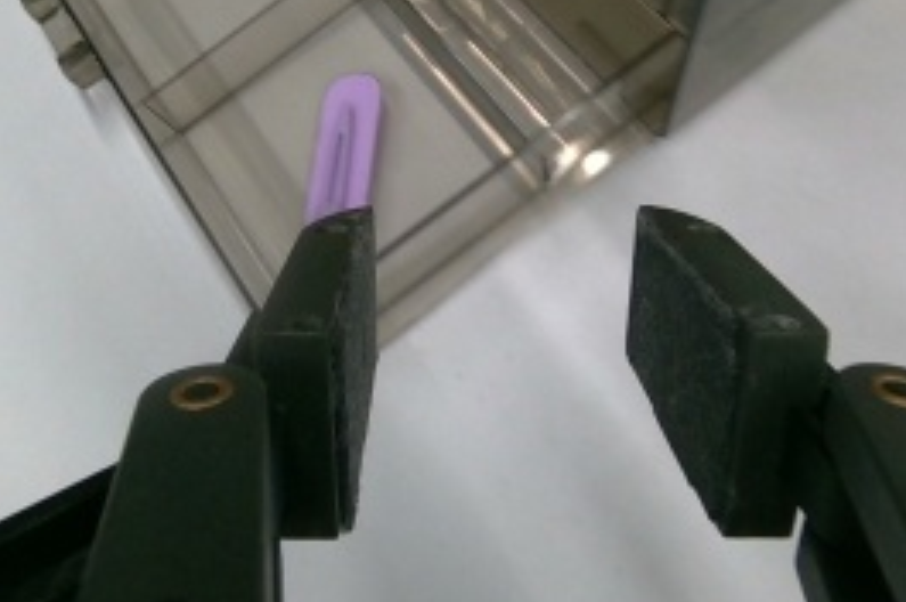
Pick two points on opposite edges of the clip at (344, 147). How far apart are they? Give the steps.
Real size ≈ 1.6 cm
Edges: (317, 144), (378, 152)
Size in pixels = √((378 - 317)² + (152 - 144)²) = 62 px
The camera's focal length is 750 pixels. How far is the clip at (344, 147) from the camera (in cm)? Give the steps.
Depth = focal length · real size / size in pixels = 750 · 1.6 / 62 = 19.4 cm
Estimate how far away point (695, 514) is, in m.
0.15
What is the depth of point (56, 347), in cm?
17.9
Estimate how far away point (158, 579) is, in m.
0.05
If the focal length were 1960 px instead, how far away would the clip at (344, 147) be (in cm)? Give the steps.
Depth = focal length · real size / size in pixels = 1960 · 1.6 / 62 = 50.6 cm
